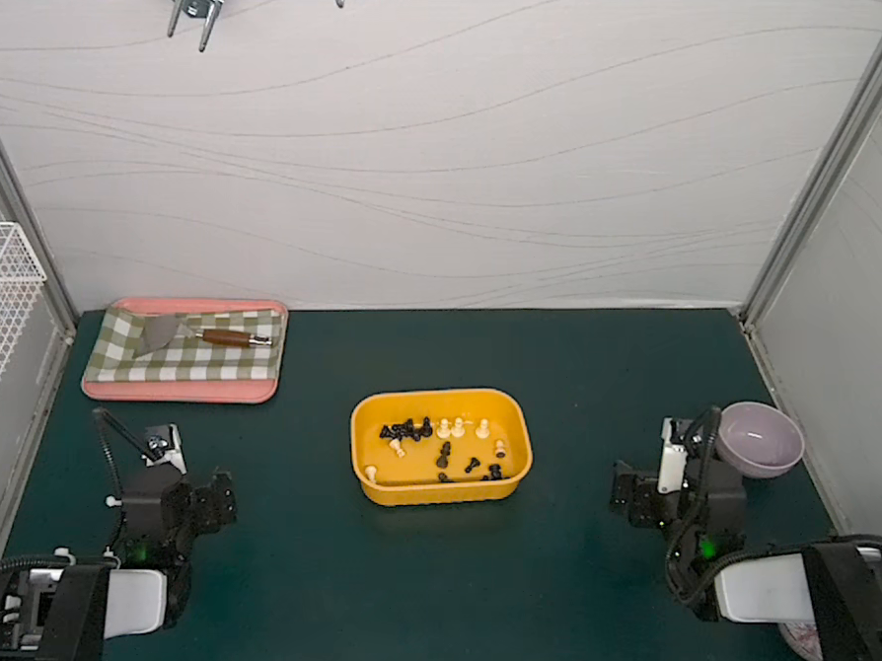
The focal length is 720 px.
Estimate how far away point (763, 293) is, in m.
1.214
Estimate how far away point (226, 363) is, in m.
1.151
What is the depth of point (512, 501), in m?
1.010
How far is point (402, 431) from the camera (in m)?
1.074
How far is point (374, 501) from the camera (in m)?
1.000
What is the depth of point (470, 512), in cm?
100.5
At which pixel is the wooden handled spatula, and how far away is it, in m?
(159, 331), 1.204 m
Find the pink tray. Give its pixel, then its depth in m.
(236, 391), 1.128 m
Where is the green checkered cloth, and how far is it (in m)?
(115, 355), 1.170 m
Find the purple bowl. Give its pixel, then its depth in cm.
(753, 439), 104.9 cm
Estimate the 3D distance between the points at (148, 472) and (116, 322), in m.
0.496
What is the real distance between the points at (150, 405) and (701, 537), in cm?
80.1
